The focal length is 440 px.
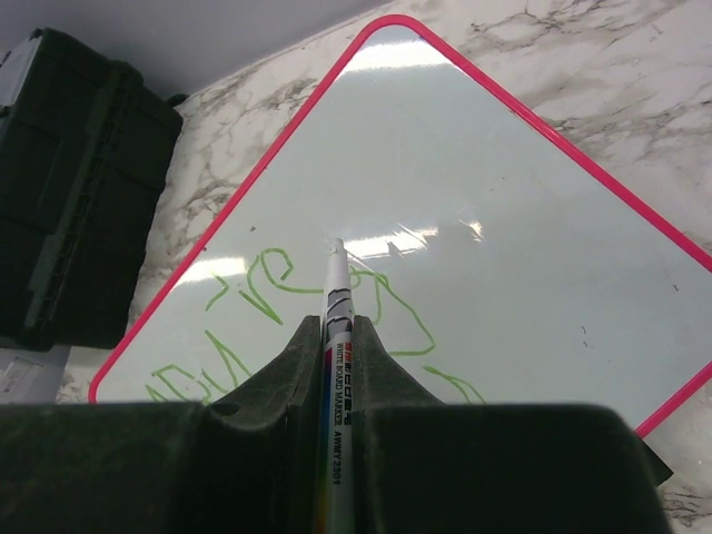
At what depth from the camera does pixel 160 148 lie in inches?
26.75

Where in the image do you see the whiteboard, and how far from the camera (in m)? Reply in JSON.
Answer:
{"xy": [501, 200], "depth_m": 0.254}

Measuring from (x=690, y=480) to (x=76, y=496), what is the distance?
0.322 metres

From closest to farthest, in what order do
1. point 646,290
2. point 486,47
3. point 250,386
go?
point 250,386 → point 646,290 → point 486,47

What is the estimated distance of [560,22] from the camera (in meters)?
0.390

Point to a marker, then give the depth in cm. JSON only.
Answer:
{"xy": [336, 334], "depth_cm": 12.4}

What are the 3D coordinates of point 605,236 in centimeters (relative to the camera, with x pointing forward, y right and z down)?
(24.4, 13.9, -1.9)

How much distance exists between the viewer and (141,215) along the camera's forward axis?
648mm

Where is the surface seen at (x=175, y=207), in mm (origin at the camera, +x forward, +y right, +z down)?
(648, -274, -92)

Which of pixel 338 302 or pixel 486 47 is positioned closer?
pixel 338 302

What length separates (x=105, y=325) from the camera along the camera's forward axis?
591 mm

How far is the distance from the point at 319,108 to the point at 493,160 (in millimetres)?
111

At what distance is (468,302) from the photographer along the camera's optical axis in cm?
26.0

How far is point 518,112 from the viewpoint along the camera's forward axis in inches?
9.82

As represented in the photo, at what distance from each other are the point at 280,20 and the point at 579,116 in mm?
418

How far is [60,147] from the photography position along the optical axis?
55.4cm

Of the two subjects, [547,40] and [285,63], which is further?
[285,63]

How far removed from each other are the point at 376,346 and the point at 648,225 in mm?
206

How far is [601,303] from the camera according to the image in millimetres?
246
